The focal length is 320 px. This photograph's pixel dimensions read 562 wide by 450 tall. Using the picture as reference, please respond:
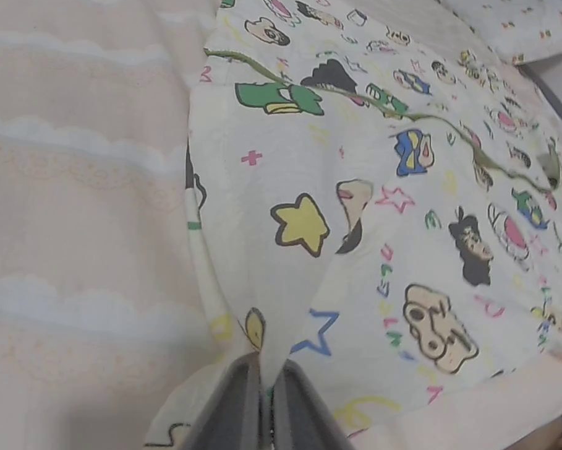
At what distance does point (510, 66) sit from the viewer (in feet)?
2.402

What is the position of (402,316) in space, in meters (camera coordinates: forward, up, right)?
(0.138, -0.041, 0.054)

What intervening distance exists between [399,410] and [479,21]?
103.9cm

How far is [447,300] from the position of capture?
0.157m

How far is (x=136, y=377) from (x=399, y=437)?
0.114 metres

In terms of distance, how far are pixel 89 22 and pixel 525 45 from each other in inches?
40.71

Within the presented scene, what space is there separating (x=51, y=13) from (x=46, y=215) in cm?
17.5

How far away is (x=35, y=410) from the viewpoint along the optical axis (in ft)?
0.264

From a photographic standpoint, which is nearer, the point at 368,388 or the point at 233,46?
the point at 368,388

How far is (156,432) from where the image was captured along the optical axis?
0.308ft

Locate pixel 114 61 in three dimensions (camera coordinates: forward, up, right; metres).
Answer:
(0.166, 0.099, -0.102)

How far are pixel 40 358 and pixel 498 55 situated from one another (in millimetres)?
1051

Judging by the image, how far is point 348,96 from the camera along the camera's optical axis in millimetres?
209

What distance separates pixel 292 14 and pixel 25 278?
318mm

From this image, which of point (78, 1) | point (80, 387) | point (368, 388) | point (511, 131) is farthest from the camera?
point (511, 131)

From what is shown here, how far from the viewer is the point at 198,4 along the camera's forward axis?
0.229 m

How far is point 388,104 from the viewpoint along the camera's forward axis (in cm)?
25.3

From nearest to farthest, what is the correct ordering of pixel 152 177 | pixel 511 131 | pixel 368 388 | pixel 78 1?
1. pixel 368 388
2. pixel 152 177
3. pixel 78 1
4. pixel 511 131

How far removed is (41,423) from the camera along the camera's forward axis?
0.080 m

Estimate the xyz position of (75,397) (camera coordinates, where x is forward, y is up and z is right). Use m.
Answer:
(0.088, -0.059, -0.067)

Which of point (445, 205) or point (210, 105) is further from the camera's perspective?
point (445, 205)

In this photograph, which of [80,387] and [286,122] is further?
[286,122]

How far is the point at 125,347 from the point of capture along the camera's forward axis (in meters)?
0.103
